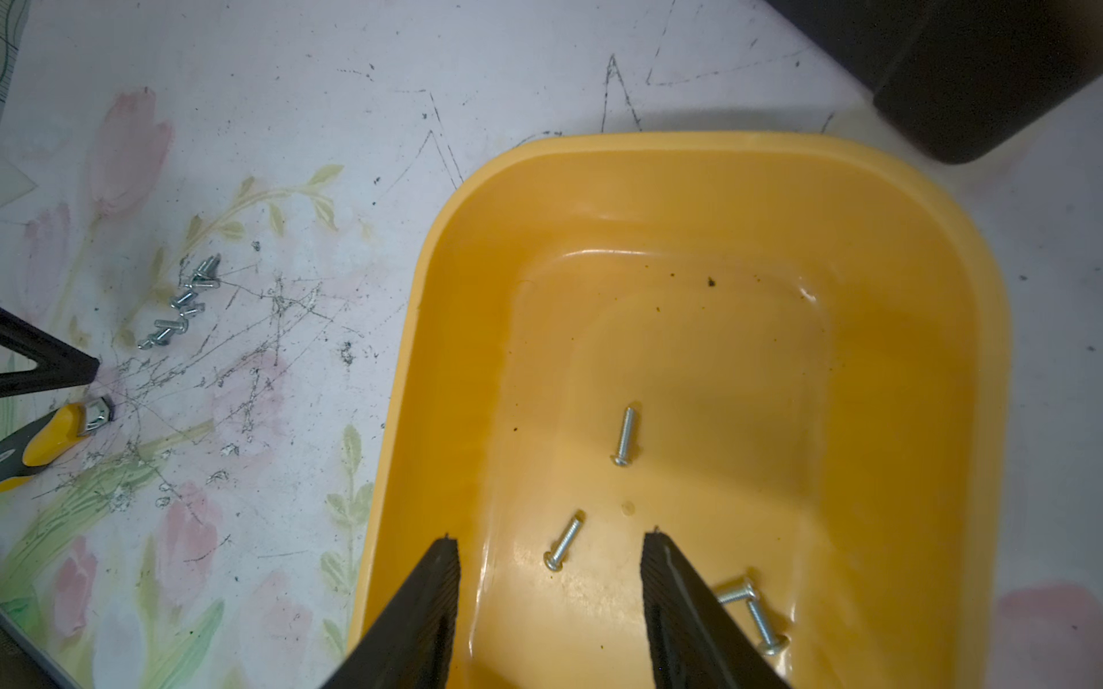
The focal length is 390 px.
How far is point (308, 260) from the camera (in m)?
0.251
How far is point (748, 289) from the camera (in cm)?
16.3
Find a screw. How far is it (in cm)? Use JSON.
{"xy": [553, 558], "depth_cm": 17.4}
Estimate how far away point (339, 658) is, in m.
0.213
